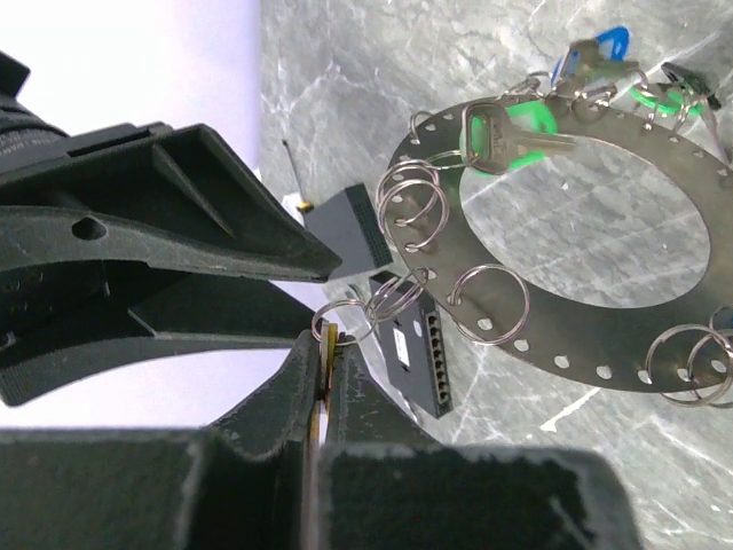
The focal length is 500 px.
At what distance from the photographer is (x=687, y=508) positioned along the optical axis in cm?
35.1

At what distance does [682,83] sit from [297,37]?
17.68 inches

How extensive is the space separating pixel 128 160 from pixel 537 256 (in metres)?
0.304

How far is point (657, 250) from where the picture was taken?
0.985 feet

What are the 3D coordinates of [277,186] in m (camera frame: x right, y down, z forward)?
(-0.149, -0.148, 0.824)

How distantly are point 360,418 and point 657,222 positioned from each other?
11.03 inches

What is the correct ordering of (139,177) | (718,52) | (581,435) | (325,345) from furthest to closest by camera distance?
(581,435)
(718,52)
(139,177)
(325,345)

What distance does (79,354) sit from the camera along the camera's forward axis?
0.179 meters

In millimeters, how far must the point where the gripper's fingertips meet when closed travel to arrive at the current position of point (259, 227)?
53

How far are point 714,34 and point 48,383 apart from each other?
1.074 ft

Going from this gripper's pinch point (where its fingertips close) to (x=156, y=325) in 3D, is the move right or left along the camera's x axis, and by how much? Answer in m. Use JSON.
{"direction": "left", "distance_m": 0.071}

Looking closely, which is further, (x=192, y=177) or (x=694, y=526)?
(x=694, y=526)

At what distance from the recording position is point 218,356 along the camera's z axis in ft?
2.411

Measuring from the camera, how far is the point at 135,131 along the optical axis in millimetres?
188

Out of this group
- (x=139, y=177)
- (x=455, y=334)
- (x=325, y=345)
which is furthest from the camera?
(x=455, y=334)

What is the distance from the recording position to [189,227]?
166 mm

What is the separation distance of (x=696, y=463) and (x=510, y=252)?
194 millimetres

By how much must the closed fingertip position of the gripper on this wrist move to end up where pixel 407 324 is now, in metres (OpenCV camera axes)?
(0.055, 0.038, 0.410)

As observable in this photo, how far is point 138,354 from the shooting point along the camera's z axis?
189mm

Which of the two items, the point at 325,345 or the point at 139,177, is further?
the point at 139,177

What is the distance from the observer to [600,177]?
1.033 ft

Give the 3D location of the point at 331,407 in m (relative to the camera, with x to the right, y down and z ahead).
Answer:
(-0.006, 0.023, 0.087)

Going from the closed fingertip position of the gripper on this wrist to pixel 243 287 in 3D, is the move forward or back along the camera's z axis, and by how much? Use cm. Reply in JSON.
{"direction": "forward", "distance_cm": 5.9}

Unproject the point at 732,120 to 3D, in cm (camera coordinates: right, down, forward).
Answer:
(17.8, -7.5, 24.3)

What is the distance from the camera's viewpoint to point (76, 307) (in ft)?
0.621

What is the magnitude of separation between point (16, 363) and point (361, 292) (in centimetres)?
53.3

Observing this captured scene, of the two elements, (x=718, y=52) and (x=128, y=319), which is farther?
(x=718, y=52)
